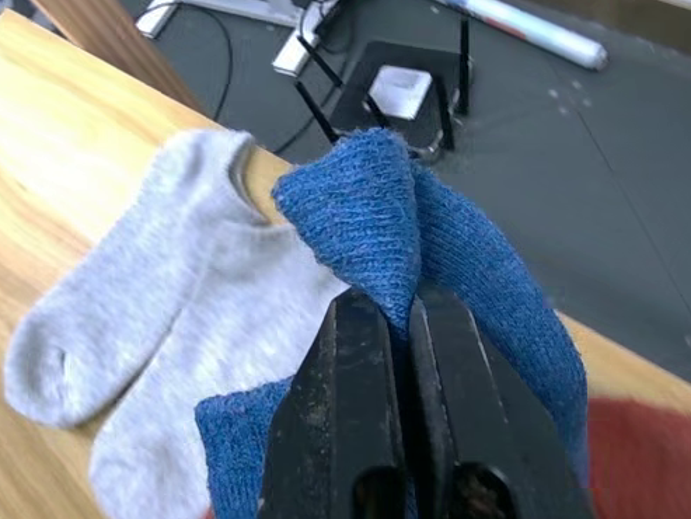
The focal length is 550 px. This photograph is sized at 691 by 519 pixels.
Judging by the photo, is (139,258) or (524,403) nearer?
(524,403)

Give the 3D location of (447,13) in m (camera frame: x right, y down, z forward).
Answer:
(0.211, -0.509, 1.111)

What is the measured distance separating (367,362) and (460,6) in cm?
117.0

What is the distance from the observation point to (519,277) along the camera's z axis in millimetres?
108

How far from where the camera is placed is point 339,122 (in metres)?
1.044

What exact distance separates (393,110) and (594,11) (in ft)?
1.414

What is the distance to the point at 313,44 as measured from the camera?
1.157 meters

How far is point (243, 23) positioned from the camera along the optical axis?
1290 mm

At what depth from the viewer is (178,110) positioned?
0.348 meters

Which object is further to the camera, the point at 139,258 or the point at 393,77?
the point at 393,77

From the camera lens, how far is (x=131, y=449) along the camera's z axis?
0.266 m

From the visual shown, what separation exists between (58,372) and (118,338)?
36mm

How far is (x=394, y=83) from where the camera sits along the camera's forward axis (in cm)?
103.4

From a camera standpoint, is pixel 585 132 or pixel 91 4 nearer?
pixel 91 4

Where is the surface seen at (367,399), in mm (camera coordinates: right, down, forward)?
(3, 17, 66)

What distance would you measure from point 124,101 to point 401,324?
341mm

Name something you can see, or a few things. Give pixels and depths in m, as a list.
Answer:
- blue sock (383, 220): 0.095 m

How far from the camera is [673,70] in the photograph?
0.966 meters
